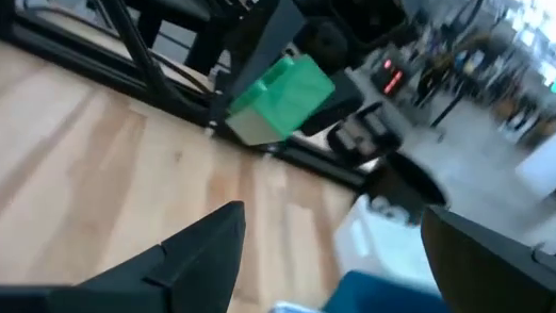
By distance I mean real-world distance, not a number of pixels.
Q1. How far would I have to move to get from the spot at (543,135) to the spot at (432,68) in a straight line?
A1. It comes to 5.7 ft.

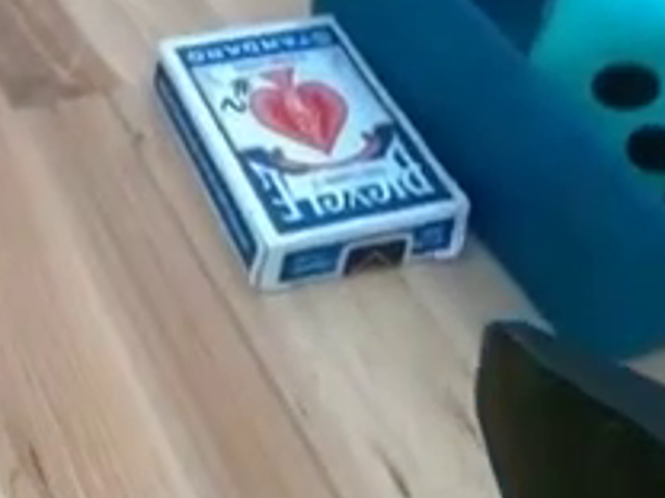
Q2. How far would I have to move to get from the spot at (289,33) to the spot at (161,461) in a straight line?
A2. It comes to 0.5 ft.

